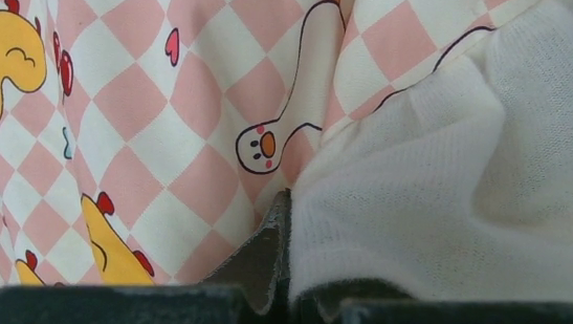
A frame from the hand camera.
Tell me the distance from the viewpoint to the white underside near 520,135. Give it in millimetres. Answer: 121
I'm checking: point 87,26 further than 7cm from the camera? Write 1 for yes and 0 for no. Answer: 1
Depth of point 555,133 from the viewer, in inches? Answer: 4.7
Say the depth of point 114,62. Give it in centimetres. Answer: 15.3
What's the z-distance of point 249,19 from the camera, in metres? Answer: 0.143
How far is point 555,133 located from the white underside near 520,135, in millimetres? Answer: 9
